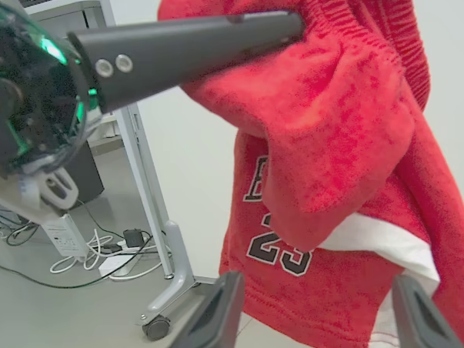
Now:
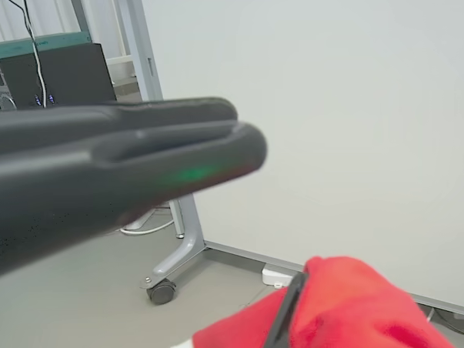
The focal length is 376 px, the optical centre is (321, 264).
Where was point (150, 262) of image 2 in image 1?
[142, 303]
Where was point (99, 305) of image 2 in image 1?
[96, 347]
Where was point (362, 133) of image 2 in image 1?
hidden
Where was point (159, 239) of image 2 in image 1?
[148, 282]
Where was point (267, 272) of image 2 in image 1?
hidden
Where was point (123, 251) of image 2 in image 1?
[113, 296]
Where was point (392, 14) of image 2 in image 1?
hidden
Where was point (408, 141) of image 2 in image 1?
hidden
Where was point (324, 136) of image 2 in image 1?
hidden
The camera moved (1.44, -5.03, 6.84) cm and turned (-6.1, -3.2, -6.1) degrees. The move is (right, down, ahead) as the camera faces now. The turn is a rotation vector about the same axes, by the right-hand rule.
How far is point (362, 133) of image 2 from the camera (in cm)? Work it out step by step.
Match in image 1: hidden, so can't triangulate
Depth by eye: about 64.4 cm
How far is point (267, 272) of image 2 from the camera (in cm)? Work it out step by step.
Match in image 1: hidden, so can't triangulate
Depth by eye: about 94.0 cm
